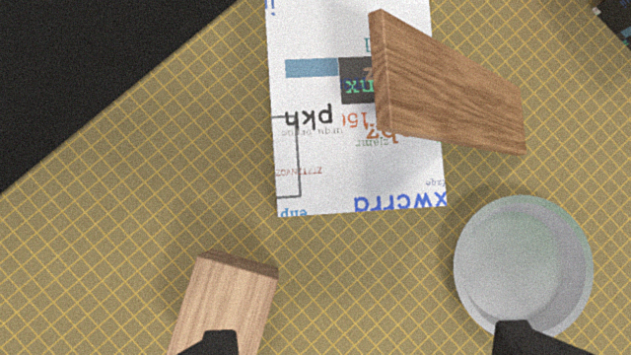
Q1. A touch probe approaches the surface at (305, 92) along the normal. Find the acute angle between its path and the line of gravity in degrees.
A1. 0°

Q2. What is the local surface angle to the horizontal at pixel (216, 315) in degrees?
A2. 0°

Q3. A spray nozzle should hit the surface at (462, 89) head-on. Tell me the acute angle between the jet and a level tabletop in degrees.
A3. 44°

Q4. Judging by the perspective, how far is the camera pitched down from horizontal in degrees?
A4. 83°

